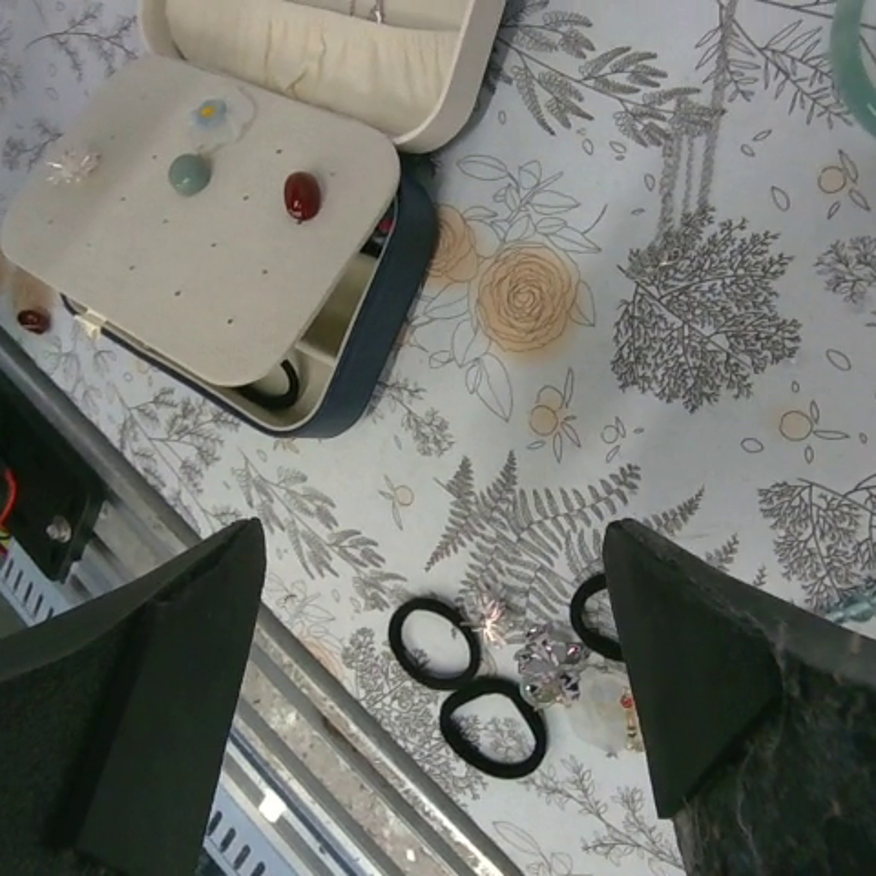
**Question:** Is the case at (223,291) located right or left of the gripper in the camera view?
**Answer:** Left.

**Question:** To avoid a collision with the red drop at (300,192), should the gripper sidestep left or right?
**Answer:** Right.

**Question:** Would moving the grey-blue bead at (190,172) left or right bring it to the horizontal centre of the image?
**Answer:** Right.

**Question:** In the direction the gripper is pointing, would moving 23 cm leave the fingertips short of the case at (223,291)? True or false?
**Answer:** False.

